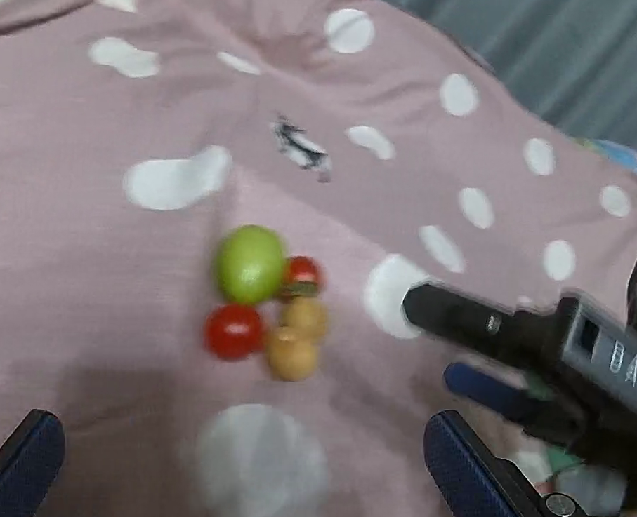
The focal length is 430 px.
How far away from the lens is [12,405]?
4.35 inches

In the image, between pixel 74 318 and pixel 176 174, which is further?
pixel 176 174

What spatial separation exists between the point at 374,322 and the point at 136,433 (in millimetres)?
197

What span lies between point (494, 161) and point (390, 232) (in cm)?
35.6

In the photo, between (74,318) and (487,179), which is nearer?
(74,318)

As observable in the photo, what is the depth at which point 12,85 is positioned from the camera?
22.2 cm

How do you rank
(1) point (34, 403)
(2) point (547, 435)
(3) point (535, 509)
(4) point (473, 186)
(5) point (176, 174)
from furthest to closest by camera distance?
(4) point (473, 186)
(5) point (176, 174)
(2) point (547, 435)
(1) point (34, 403)
(3) point (535, 509)

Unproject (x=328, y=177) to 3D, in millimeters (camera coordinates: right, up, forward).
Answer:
(10, 76, 404)

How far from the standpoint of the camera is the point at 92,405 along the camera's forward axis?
0.131 meters

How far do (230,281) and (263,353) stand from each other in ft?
0.133

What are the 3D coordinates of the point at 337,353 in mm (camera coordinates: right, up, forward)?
(12, -57, 257)

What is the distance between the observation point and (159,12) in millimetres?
443

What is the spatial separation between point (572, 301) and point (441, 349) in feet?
0.791

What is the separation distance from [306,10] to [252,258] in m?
0.448

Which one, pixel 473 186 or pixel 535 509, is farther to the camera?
pixel 473 186

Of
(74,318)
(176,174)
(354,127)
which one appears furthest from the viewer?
(354,127)

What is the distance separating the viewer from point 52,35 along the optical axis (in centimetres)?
28.8

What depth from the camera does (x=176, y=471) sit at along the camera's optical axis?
0.140 metres

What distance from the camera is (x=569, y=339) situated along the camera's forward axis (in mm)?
105

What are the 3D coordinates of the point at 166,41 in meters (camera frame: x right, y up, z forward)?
(-0.152, 0.234, 0.399)

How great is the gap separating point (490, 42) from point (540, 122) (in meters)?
0.433

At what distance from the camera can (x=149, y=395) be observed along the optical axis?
149 millimetres

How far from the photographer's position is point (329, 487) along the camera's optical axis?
186 mm
